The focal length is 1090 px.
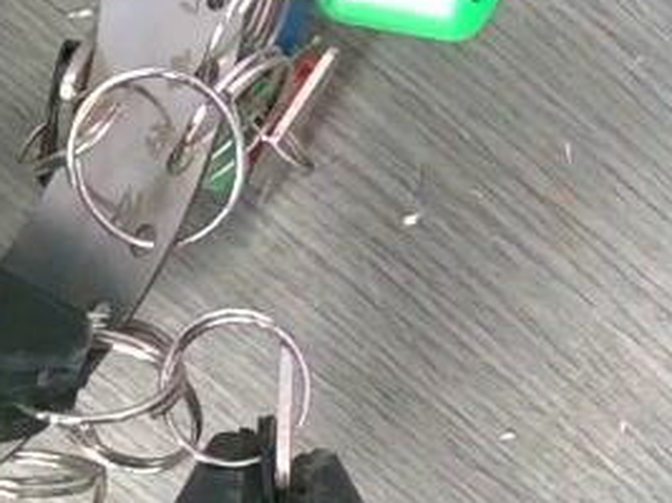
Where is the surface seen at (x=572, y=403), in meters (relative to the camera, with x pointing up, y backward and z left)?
(-0.031, -0.223, -0.048)

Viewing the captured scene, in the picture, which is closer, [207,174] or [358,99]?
[207,174]

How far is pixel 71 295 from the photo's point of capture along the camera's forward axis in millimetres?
148

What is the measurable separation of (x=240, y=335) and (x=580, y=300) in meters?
0.070

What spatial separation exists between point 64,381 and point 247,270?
0.103 meters

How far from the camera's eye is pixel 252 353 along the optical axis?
0.742 feet

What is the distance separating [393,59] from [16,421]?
0.119 metres

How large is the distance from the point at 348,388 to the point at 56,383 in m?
0.110

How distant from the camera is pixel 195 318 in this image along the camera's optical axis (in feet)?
0.741

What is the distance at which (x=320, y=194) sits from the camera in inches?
8.72

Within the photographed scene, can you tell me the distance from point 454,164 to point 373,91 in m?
0.021

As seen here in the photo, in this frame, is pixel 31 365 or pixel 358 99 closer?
pixel 31 365

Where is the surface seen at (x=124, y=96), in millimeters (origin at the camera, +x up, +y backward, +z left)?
(20, -143, 28)

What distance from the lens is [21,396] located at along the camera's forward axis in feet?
0.398

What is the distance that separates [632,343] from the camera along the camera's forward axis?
22.1 centimetres

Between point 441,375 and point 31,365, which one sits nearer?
point 31,365

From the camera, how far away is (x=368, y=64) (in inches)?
8.56

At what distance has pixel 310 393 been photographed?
0.744ft

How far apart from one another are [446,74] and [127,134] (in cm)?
9.1

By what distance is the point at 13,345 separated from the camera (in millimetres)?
118

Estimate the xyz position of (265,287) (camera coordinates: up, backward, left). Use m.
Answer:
(-0.008, -0.225, 0.015)
